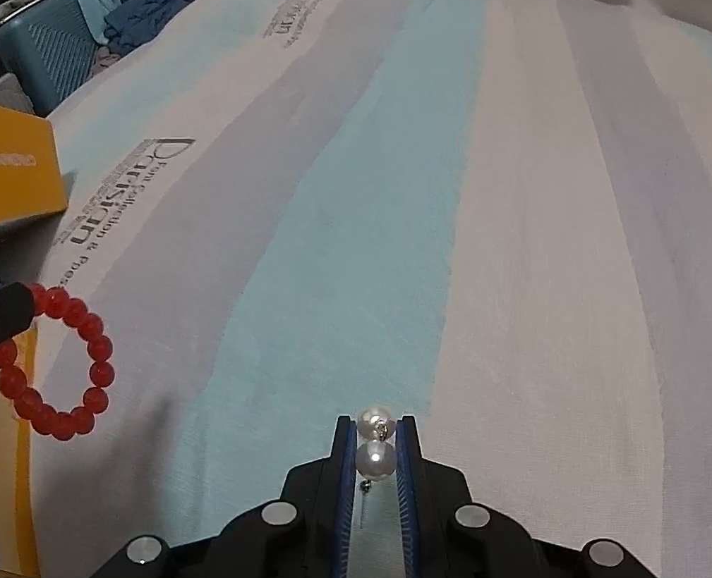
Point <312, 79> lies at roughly 57 cm from the camera.
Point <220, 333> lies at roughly 30 cm from the camera.
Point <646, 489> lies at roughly 19 cm from the camera.
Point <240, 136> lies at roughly 48 cm from the camera.
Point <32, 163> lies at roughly 36 cm from the camera.
